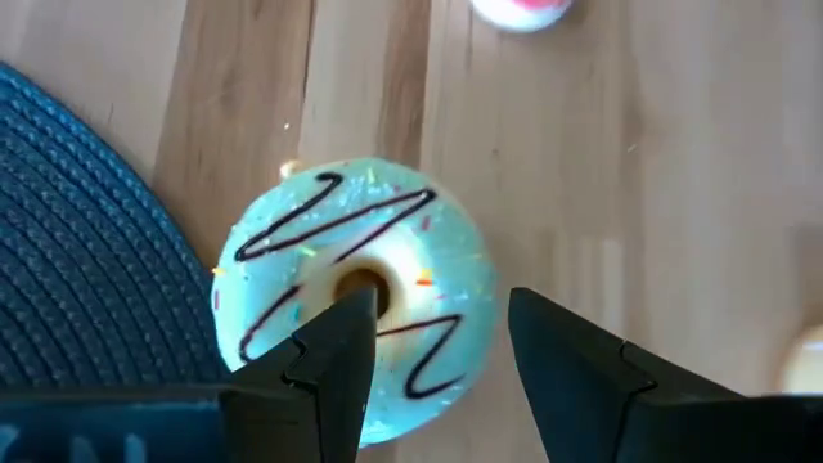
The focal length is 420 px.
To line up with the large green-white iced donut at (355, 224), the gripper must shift left.
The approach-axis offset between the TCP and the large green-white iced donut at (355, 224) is 0.8 cm.
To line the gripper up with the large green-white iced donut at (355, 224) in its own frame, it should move 2.6 cm left and 2.1 cm up.
